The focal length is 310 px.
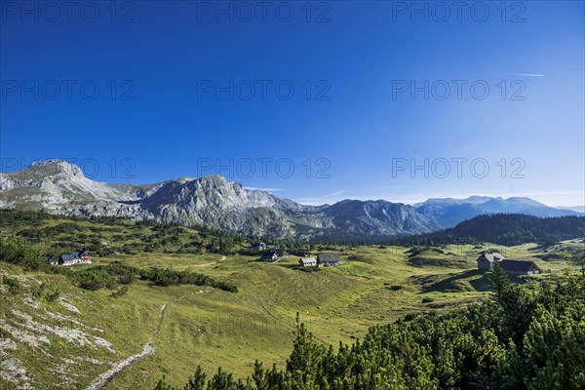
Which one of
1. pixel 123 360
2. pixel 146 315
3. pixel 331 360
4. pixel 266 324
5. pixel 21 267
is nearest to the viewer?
pixel 331 360

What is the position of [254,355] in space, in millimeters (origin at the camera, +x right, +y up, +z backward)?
(-6374, -27234, -51906)

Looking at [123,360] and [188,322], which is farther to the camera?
[188,322]

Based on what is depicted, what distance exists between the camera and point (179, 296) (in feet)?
230

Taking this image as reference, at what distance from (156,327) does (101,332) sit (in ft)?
39.7

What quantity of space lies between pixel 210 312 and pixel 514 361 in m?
58.0

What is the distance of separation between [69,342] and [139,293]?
110ft

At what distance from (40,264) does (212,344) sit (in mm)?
28823

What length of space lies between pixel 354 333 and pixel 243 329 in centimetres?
2894

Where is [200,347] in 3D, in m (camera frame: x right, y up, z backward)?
(-14.31, -23.69, -47.47)

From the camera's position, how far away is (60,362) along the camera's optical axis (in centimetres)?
2731

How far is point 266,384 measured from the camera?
1798 cm

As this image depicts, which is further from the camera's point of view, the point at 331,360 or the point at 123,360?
the point at 123,360

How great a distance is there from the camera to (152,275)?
7738cm

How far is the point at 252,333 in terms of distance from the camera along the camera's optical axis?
6084 centimetres

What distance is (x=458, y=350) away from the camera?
27.4m

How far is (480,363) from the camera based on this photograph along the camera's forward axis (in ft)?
86.7

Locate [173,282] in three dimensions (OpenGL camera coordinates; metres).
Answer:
(-30.26, -22.11, -77.44)

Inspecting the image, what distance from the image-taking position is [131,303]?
172 ft

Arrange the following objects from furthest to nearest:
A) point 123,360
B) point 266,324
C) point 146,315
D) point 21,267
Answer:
point 266,324, point 146,315, point 21,267, point 123,360

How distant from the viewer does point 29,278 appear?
37.3 meters

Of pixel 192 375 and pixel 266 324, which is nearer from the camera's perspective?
pixel 192 375

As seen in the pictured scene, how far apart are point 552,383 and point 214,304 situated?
6833 centimetres
